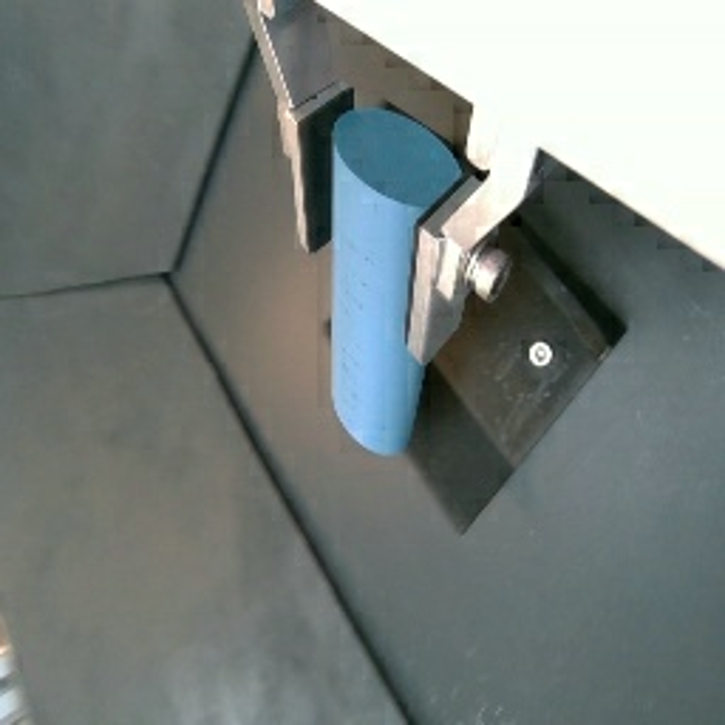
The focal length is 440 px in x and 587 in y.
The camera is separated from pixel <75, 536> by 0.339 m.
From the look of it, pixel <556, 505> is 0.235 m from the camera.
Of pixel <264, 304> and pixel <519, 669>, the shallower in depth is pixel <519, 669>.
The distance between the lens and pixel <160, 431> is 0.364 m.
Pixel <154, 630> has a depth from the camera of 0.315 m.
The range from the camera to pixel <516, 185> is 0.092 m.
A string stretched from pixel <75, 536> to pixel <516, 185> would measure 0.375 m.
